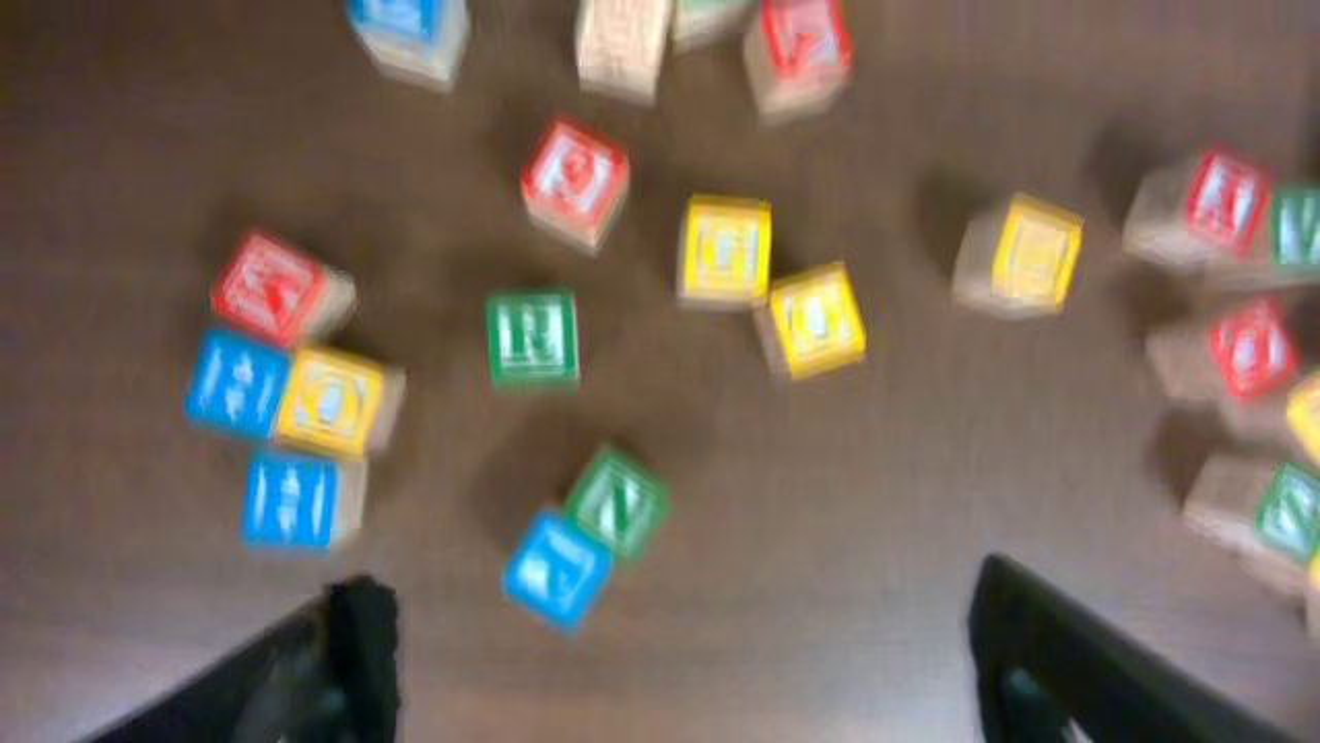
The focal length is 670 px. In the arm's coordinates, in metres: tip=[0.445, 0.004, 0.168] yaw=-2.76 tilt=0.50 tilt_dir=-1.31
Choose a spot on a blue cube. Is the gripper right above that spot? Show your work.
Blue cube: at (557, 576)
Going straight down, the gripper lands at: (629, 482)
Error right in the picture ≈ -0.024 m
Error up in the picture ≈ -0.033 m
Picture right, in the arm's axes = (cos(yaw), sin(yaw)) = (cos(-2.76), sin(-2.76)) = (-0.928, -0.372)
Picture up, in the arm's axes = (-sin(yaw), cos(yaw)) = (0.372, -0.928)
Move = error right * picture right + error up * picture up = -0.024 * (-0.928, -0.372) + (-0.033) * (0.372, -0.928) = (0.010, 0.040) m
Target = tip + move = (0.445, 0.004) + (0.010, 0.040) = (0.455, 0.044) m
Distance to move = sqrt(0.010^2 + 0.040^2) = 0.041 m
Lined up (within 0.02 m)? 0.041 >= 0.02, so no
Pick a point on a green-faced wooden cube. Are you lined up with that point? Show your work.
Green-faced wooden cube: at (615, 508)
Going straight down, the gripper lands at: (629, 482)
Error right in the picture ≈ -0.005 m
Error up in the picture ≈ -0.009 m
Picture right, in the arm's axes = (cos(yaw), sin(yaw)) = (cos(-2.76), sin(-2.76)) = (-0.928, -0.372)
Picture up, in the arm's axes = (-sin(yaw), cos(yaw)) = (0.372, -0.928)
Move = error right * picture right + error up * picture up = -0.005 * (-0.928, -0.372) + (-0.009) * (0.372, -0.928) = (0.001, 0.010) m
Target = tip + move = (0.445, 0.004) + (0.001, 0.010) = (0.446, 0.014) m
Distance to move = sqrt(0.001^2 + 0.010^2) = 0.010 m
Lined up (within 0.02 m)? 0.010 < 0.02, so yes
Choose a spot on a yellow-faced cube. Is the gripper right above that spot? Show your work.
Yellow-faced cube: at (727, 225)
Going straight down, the gripper lands at: (629, 482)
Error right in the picture ≈ 0.034 m
Error up in the picture ≈ 0.094 m
Picture right, in the arm's axes = (cos(yaw), sin(yaw)) = (cos(-2.76), sin(-2.76)) = (-0.928, -0.372)
Picture up, in the arm's axes = (-sin(yaw), cos(yaw)) = (0.372, -0.928)
Move = error right * picture right + error up * picture up = 0.034 * (-0.928, -0.372) + 0.094 * (0.372, -0.928) = (0.003, -0.100) m
Target = tip + move = (0.445, 0.004) + (0.003, -0.100) = (0.448, -0.096) m
Distance to move = sqrt(0.003^2 + (-0.100)^2) = 0.100 m
Lined up (within 0.02 m)? 0.100 >= 0.02, so no
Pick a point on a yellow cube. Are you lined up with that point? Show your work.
Yellow cube: at (337, 380)
Going straight down, the gripper lands at: (629, 482)
Error right in the picture ≈ -0.102 m
Error up in the picture ≈ 0.035 m
Picture right, in the arm's axes = (cos(yaw), sin(yaw)) = (cos(-2.76), sin(-2.76)) = (-0.928, -0.372)
Picture up, in the arm's axes = (-sin(yaw), cos(yaw)) = (0.372, -0.928)
Move = error right * picture right + error up * picture up = -0.102 * (-0.928, -0.372) + 0.035 * (0.372, -0.928) = (0.108, 0.005) m
Target = tip + move = (0.445, 0.004) + (0.108, 0.005) = (0.553, 0.009) m
Distance to move = sqrt(0.108^2 + 0.005^2) = 0.108 m
Lined up (within 0.02 m)? 0.108 >= 0.02, so no
